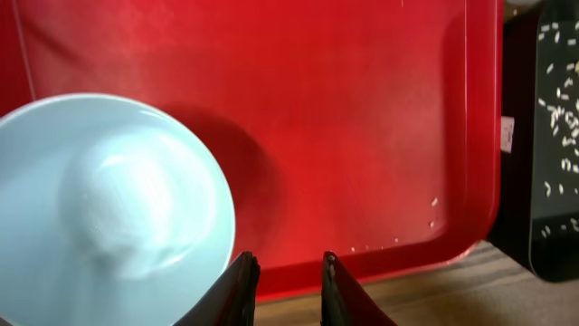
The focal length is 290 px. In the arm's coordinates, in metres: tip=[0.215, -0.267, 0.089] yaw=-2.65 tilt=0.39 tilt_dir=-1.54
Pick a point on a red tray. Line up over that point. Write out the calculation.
Red tray: pixel (335, 93)
Going straight down, the gripper lands at: (262, 200)
Offset right in the picture ≈ 0.046 m
Offset up in the picture ≈ 0.069 m
Picture right, in the arm's axes = (cos(yaw), sin(yaw)) = (cos(-2.65), sin(-2.65)) = (-0.882, -0.472)
Picture up, in the arm's axes = (-sin(yaw), cos(yaw)) = (0.472, -0.882)
Move = offset right * picture right + offset up * picture up = 0.046 * (-0.882, -0.472) + 0.069 * (0.472, -0.882) = (-0.008, -0.083) m
Target = tip + move = (0.215, -0.267) + (-0.008, -0.083) = (0.207, -0.350) m
Length of the move = sqrt((-0.008)^2 + (-0.083)^2) = 0.083 m
Lined up to begin with (within 0.02 m)? 0.083 >= 0.02, so no
